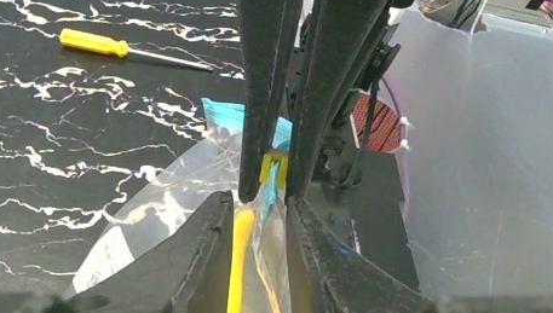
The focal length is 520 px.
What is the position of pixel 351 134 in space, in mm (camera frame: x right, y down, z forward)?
(82, -24, 577)

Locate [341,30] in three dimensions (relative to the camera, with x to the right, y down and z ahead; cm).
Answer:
(1.6, -3.1, 13.0)

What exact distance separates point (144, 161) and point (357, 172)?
21.3cm

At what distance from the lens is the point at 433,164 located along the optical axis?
0.59 m

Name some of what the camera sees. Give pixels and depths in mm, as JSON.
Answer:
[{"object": "yellow screwdriver", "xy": [94, 42], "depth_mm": 547}]

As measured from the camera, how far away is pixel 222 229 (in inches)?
4.75

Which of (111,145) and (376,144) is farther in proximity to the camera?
(376,144)

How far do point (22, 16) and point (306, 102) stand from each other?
528 millimetres

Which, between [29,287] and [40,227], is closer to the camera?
[29,287]

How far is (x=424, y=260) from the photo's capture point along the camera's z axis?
0.50 meters

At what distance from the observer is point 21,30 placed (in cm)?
54.7

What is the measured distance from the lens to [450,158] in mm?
602

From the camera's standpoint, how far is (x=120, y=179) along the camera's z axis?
0.46m

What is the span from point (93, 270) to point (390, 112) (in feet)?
1.23

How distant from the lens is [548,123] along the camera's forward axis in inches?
27.77

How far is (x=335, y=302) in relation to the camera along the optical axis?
0.242 feet

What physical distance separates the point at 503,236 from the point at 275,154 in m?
0.47

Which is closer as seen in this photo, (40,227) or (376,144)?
(40,227)
